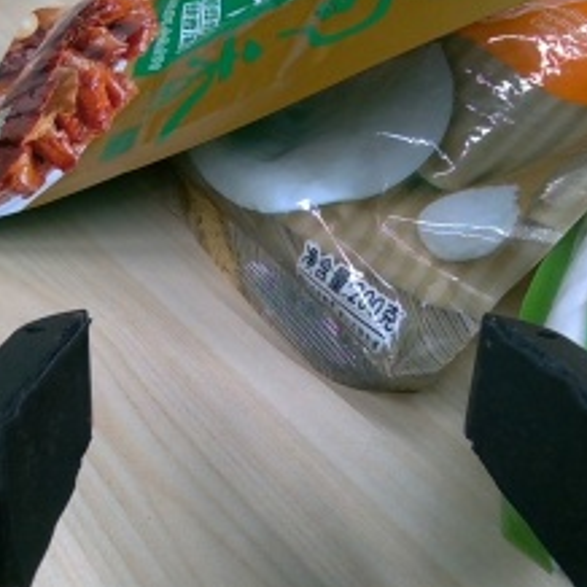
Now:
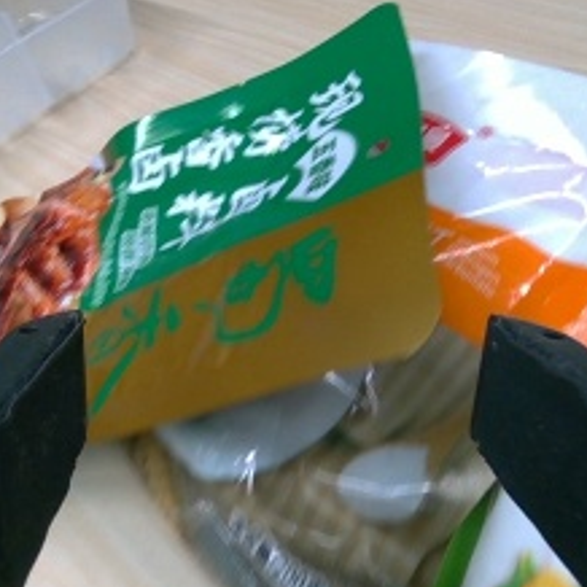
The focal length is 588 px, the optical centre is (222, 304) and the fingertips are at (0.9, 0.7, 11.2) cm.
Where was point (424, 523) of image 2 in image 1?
[508, 257]
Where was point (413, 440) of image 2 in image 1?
[500, 182]
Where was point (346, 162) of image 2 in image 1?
out of view
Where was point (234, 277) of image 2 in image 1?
out of view
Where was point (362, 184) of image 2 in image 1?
out of view
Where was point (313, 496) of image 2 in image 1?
[390, 235]
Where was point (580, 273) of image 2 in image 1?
out of view
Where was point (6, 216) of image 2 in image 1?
[39, 24]
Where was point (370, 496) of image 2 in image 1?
[450, 237]
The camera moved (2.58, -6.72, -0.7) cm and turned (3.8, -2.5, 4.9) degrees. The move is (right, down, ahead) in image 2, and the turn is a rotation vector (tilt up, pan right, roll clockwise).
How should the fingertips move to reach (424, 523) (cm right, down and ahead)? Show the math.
Same point in image 1: (508, 257)
Lens distortion: small
Without the rotation = (508, 257) rotated by (-3.8, 2.5, -4.9) degrees = (535, 270)
Parallax in y = 270 − 523 = -253 px
Pixels from centre = 270 − 304 = -34 px
Depth = (focal length × move down − pixels from centre × move ahead) ÷ parallax = (588 × (-6.72) − (-34) × (-0.7)) ÷ (-253) = (-3951.36 − 23.8) ÷ (-253) = -3975.16 ÷ (-253) = 15.7 cm
Right of the camera = (x − centre x) × depth ÷ focal length = (424 − 222) × 15.7 ÷ 588 = 5.4 cm
Down from the camera = (y − centre y) × depth ÷ focal length = (523 − 304) × 15.7 ÷ 588 = 5.8 cm
Offset = (right, down, depth) − fingertips = (5.4, 5.8, 15.7) − (0.9, 0.7, 11.2) = (4.5, 5.1, 4.5) cm
Would the fingertips close on that exact spot? no
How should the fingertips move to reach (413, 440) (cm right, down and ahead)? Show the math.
Same point in image 1: (500, 182)
Lens distortion: small
Without the rotation = (500, 182) rotated by (-3.8, 2.5, -4.9) degrees = (518, 196)
Parallax in y = 196 − 440 = -244 px
Pixels from centre = 196 − 304 = -108 px
Depth = (focal length × move down − pixels from centre × move ahead) ÷ parallax = (588 × (-6.72) − (-108) × (-0.7)) ÷ (-244) = (-3951.36 − 75.6) ÷ (-244) = -4026.96 ÷ (-244) = 16.5 cm
Right of the camera = (x − centre x) × depth ÷ focal length = (413 − 222) × 16.5 ÷ 588 = 5.4 cm
Down from the camera = (y − centre y) × depth ÷ focal length = (440 − 304) × 16.5 ÷ 588 = 3.8 cm
Offset = (right, down, depth) − fingertips = (5.4, 3.8, 16.5) − (0.9, 0.7, 11.2) = (4.5, 3.1, 5.3) cm
Would the fingertips close on that exact spot? no
